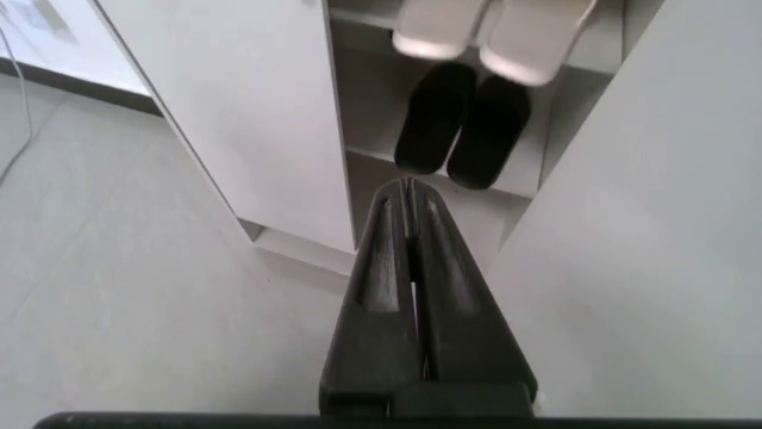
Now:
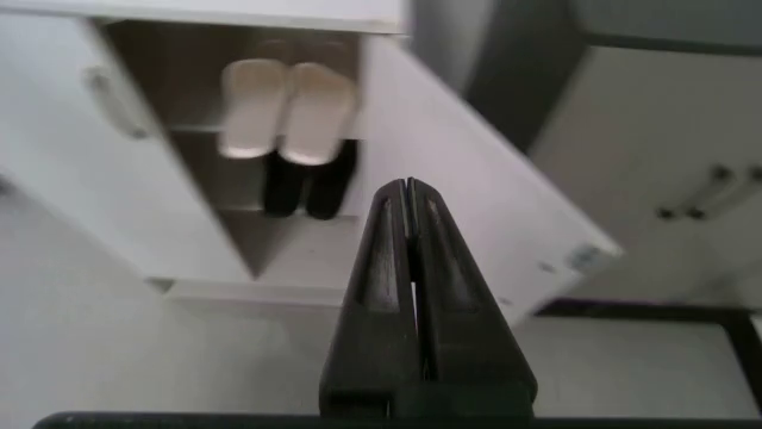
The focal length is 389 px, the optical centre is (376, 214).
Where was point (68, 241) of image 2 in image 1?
[181, 169]
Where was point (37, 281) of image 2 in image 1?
[147, 203]
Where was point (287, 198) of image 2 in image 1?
[432, 148]
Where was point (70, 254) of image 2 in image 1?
[181, 182]
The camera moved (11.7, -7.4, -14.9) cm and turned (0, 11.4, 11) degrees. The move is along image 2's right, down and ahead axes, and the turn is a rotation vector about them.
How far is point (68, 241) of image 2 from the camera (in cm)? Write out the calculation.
Same point in image 1: (181, 169)
Lens distortion: small
Corrected for the turn = (181, 169) rotated by (0, -11.4, -11) degrees = (66, 214)
Disparity in y = 214 - 241 = -27 px
Pixels from centre = 214 - 214 = 0 px
Depth = (focal length * move down - pixels from centre * move ahead) / disparity = (389 * (-7.4) - 0 * (-14.9)) / (-27) = (-2878.6 - 0) / (-27) = -2878.6 / (-27) = 106.6 cm
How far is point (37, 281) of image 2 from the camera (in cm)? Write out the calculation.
Same point in image 1: (147, 203)
Lens distortion: small
Corrected for the turn = (147, 203) rotated by (0, -11.4, -11) degrees = (30, 260)
Disparity in y = 260 - 281 = -21 px
Pixels from centre = 260 - 214 = 46 px
Depth = (focal length * move down - pixels from centre * move ahead) / disparity = (389 * (-7.4) - 46 * (-14.9)) / (-21) = (-2878.6 - (-685.4)) / (-21) = -2193.2 / (-21) = 104.4 cm
